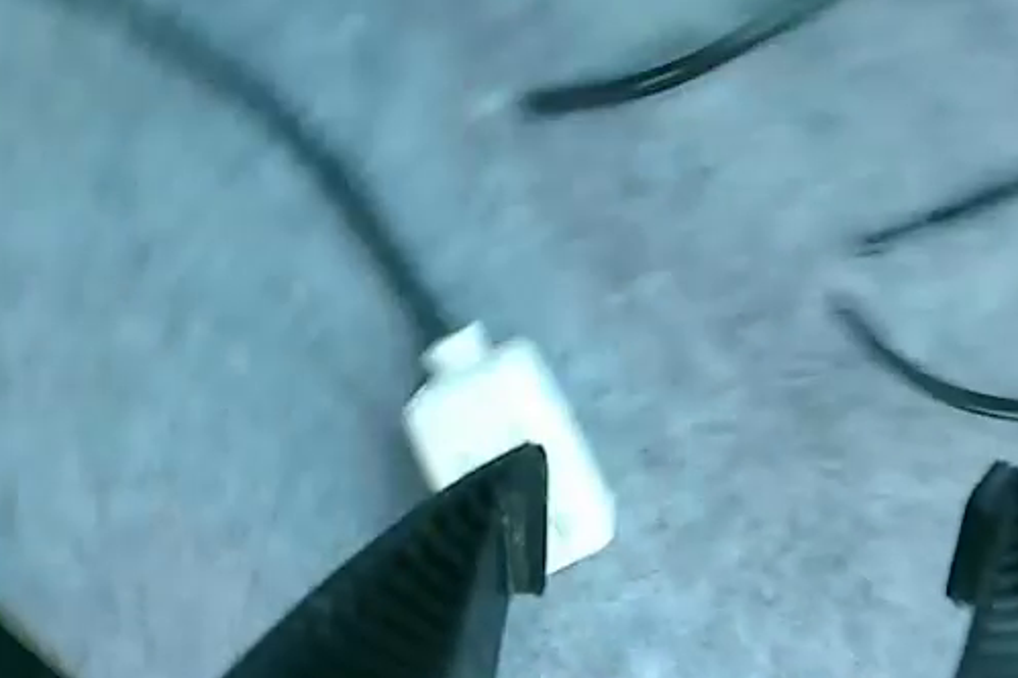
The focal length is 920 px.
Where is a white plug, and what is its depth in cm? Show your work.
Pixel: (490, 399)
Opposite edges: (433, 489), (574, 418)
Span in pixels = sqrt((574 - 433)^2 + (489 - 418)^2) = 158 px
Physical span ≈ 3.4 cm
Distance from the camera = focal length * physical span / span in pixels = 920 * 3.4 / 158 = 19.8 cm
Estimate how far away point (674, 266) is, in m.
0.203
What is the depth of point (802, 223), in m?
0.201
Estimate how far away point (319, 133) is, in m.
0.192
